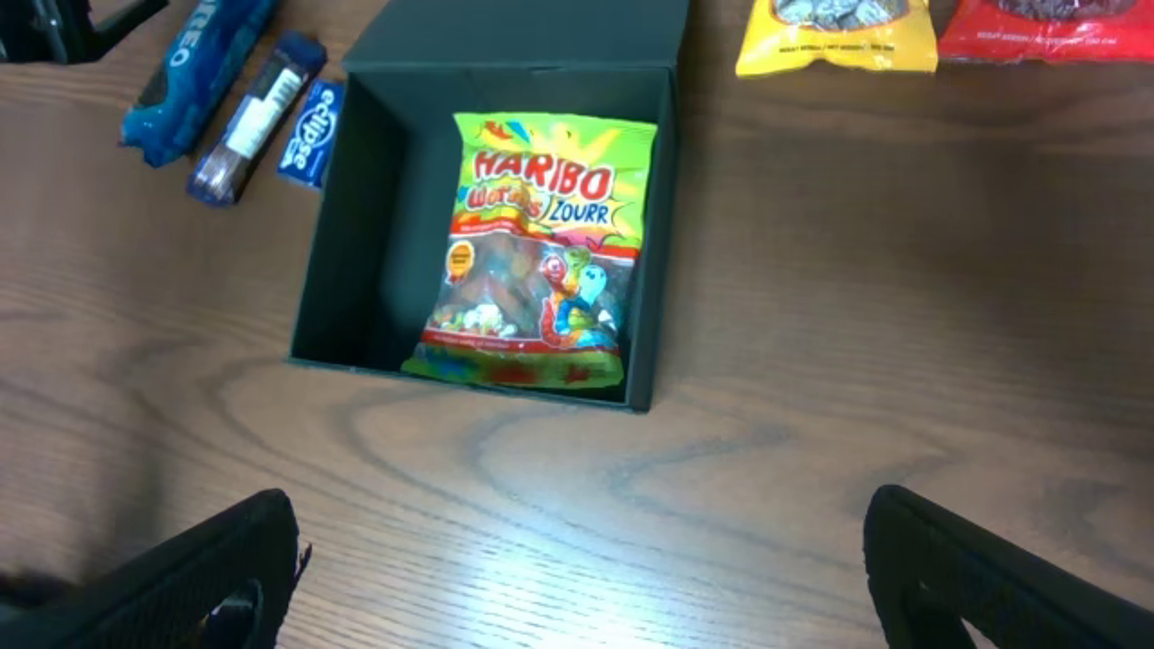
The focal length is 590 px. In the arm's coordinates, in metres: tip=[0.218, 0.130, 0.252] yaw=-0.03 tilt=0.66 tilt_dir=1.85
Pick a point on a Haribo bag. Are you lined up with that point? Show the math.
Haribo bag: pixel (547, 231)
Where the gripper would land if lowered vertically: (674, 466)
Error right in the picture ≈ -0.075 m
Error up in the picture ≈ 0.144 m
Picture right, in the arm's axes = (cos(yaw), sin(yaw)) = (cos(-0.03), sin(-0.03)) = (1.000, -0.030)
Picture up, in the arm's axes = (-sin(yaw), cos(yaw)) = (0.030, 1.000)
Move = error right × picture right + error up × picture up = -0.075 × (1.000, -0.030) + 0.144 × (0.030, 1.000) = (-0.071, 0.146) m
New position = tip + move = (0.218, 0.130) + (-0.071, 0.146) = (0.147, 0.276) m
Length of the move = √((-0.071)² + 0.146²) = 0.162 m
Lined up (within 0.02 m)? 0.162 ≥ 0.02, so no
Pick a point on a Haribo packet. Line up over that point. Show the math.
Haribo packet: pixel (1003, 29)
Where the gripper would land if lowered vertically: (674, 466)
Error right in the picture ≈ 0.189 m
Error up in the picture ≈ 0.241 m
Picture right, in the arm's axes = (cos(yaw), sin(yaw)) = (cos(-0.03), sin(-0.03)) = (1.000, -0.030)
Picture up, in the arm's axes = (-sin(yaw), cos(yaw)) = (0.030, 1.000)
Move = error right × picture right + error up × picture up = 0.189 × (1.000, -0.030) + 0.241 × (0.030, 1.000) = (0.196, 0.235) m
New position = tip + move = (0.218, 0.130) + (0.196, 0.235) = (0.414, 0.365) m
Length of the move = √(0.196² + 0.235²) = 0.306 m
Lined up already (within 0.02 m)? 0.306 ≥ 0.02, so no
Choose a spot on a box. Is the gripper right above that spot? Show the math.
Box: pixel (451, 56)
Where the gripper would land if lowered vertically: (674, 466)
Error right in the picture ≈ -0.116 m
Error up in the picture ≈ 0.231 m
Picture right, in the arm's axes = (cos(yaw), sin(yaw)) = (cos(-0.03), sin(-0.03)) = (1.000, -0.030)
Picture up, in the arm's axes = (-sin(yaw), cos(yaw)) = (0.030, 1.000)
Move = error right × picture right + error up × picture up = -0.116 × (1.000, -0.030) + 0.231 × (0.030, 1.000) = (-0.109, 0.234) m
New position = tip + move = (0.218, 0.130) + (-0.109, 0.234) = (0.109, 0.364) m
Length of the move = √((-0.109)² + 0.234²) = 0.258 m
Lined up (within 0.02 m)? 0.258 ≥ 0.02, so no
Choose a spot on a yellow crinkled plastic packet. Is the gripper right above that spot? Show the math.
Yellow crinkled plastic packet: pixel (871, 35)
Where the gripper would land if lowered vertically: (674, 466)
Error right in the picture ≈ 0.122 m
Error up in the picture ≈ 0.247 m
Picture right, in the arm's axes = (cos(yaw), sin(yaw)) = (cos(-0.03), sin(-0.03)) = (1.000, -0.030)
Picture up, in the arm's axes = (-sin(yaw), cos(yaw)) = (0.030, 1.000)
Move = error right × picture right + error up × picture up = 0.122 × (1.000, -0.030) + 0.247 × (0.030, 1.000) = (0.129, 0.243) m
New position = tip + move = (0.218, 0.130) + (0.129, 0.243) = (0.347, 0.373) m
Length of the move = √(0.129² + 0.243²) = 0.275 m
Lined up (within 0.02 m)? 0.275 ≥ 0.02, so no
